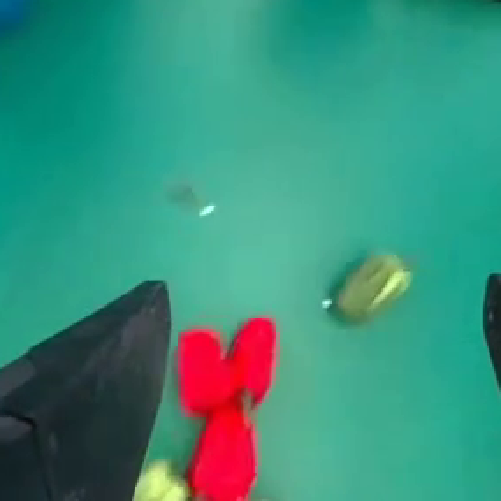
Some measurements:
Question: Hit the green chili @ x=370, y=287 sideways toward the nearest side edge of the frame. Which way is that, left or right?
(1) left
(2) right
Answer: 2

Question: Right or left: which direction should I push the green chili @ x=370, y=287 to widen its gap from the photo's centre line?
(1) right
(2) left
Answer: 1

